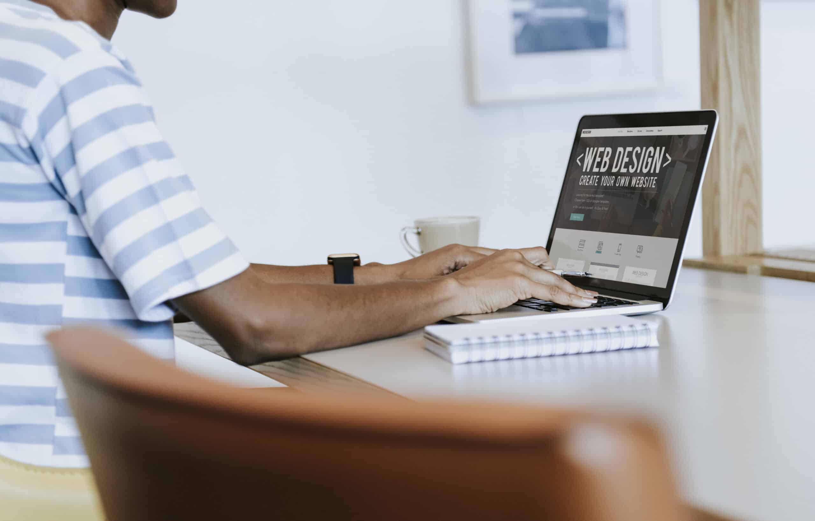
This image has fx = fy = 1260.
**What depth would a depth sensor at the camera report for the white mug located at (441, 233)? (in m)**
1.63 meters

**Distance of the spiral notebook located at (539, 338) from the lens? (in m)**
1.13 meters

**I'd like the distance from the camera to the spot at pixel (681, 134). (in m)**
1.38 meters

